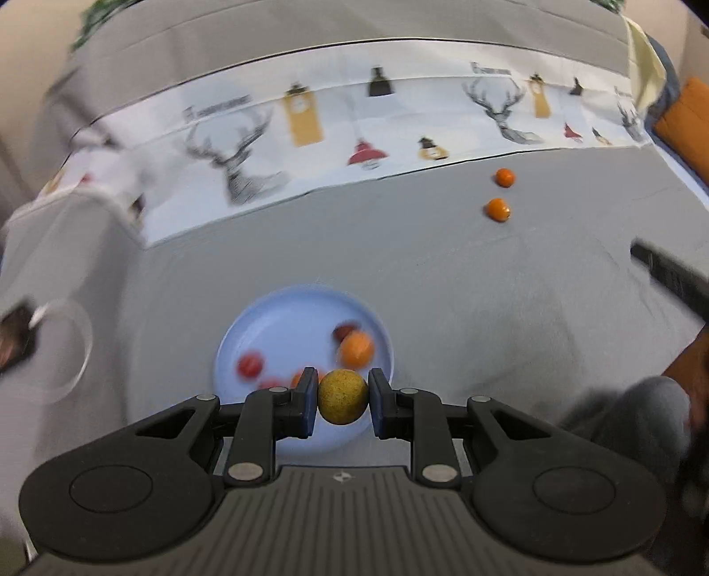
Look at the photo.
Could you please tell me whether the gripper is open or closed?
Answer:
Closed around a round fruit
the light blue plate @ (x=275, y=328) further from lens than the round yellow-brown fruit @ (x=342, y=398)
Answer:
Yes
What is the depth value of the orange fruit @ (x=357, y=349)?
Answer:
It's about 13.6 in away.
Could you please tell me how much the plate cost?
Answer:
I'm sorry, but I can't tell the plate's price from a photo.
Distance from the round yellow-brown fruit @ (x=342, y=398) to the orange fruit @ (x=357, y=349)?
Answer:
That's roughly 8.6 in.
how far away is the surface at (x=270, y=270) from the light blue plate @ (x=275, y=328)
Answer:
Close to 4.1 in.
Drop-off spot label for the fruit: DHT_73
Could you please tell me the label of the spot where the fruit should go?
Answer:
The fruit should go to the spot labelled DHT_73.
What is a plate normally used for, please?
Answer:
Holding or serving food
